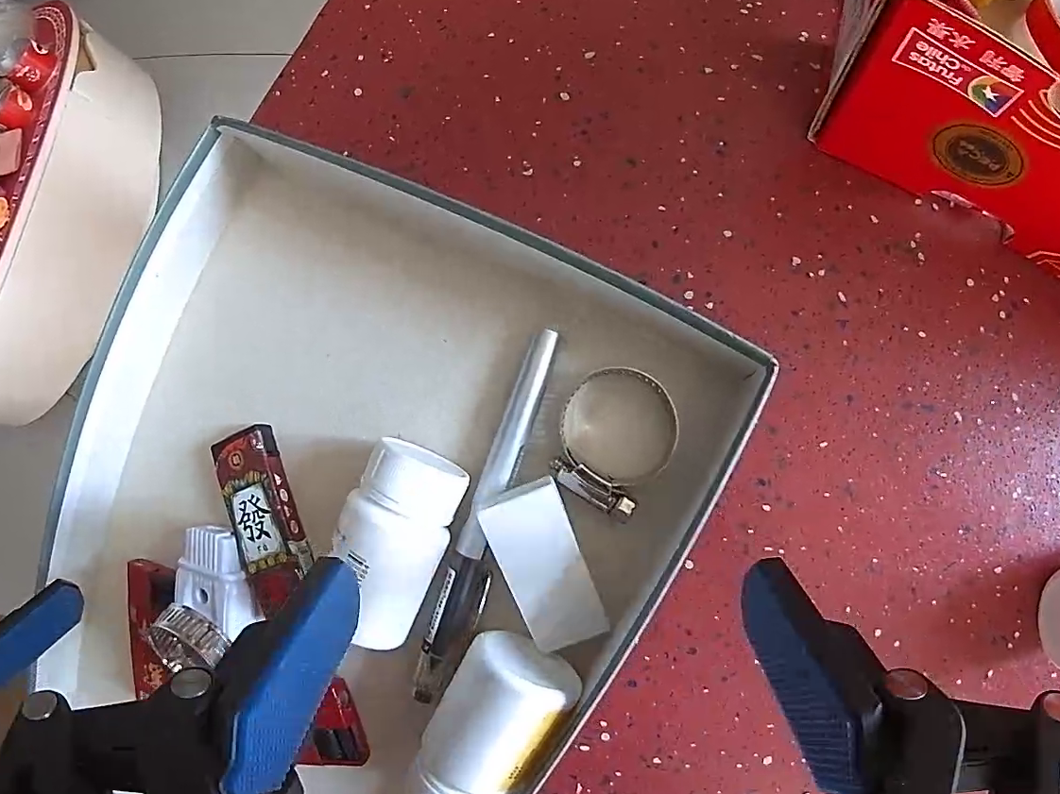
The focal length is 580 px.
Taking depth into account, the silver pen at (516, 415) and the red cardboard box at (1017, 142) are 6.9 inches apart.
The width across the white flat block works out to 0.9 inches.
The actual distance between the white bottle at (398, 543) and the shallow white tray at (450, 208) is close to 3.8 inches.
